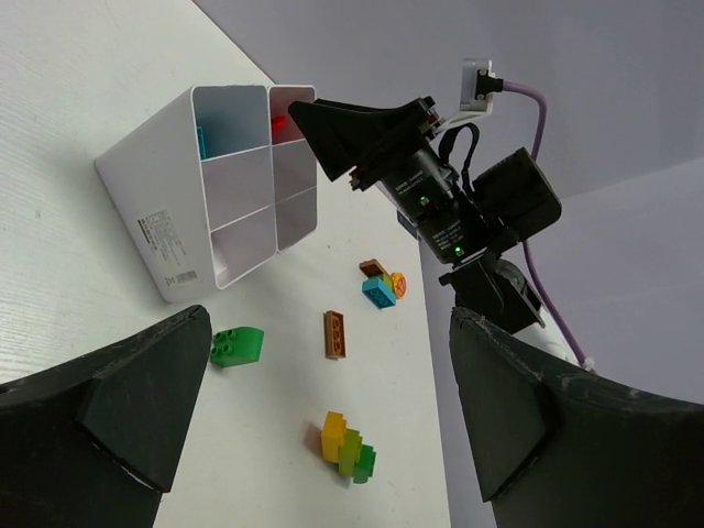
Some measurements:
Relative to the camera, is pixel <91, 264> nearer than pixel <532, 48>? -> Yes.
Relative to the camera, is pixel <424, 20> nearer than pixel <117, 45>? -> No.
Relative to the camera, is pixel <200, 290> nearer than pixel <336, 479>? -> Yes.
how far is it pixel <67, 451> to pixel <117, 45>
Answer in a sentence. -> In the real scene, pixel <67, 451> and pixel <117, 45> are separated by 45.8 centimeters, point to point.
